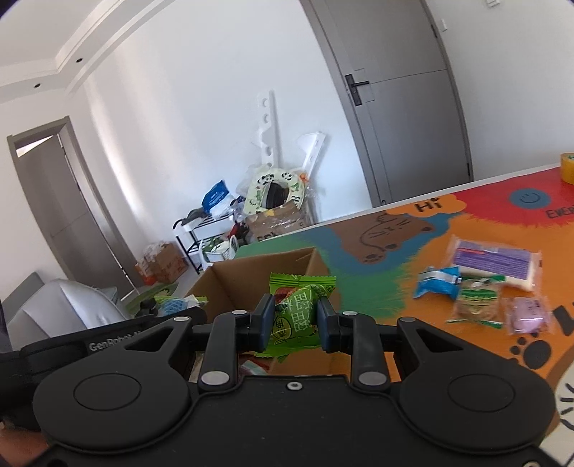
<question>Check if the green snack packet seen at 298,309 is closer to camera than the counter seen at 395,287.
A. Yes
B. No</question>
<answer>A</answer>
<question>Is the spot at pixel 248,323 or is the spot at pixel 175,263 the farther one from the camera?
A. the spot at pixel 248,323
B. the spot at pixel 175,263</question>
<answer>B</answer>
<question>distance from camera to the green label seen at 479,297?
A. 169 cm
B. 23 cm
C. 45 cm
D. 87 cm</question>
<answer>B</answer>
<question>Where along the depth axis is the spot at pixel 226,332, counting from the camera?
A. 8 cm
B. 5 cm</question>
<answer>A</answer>
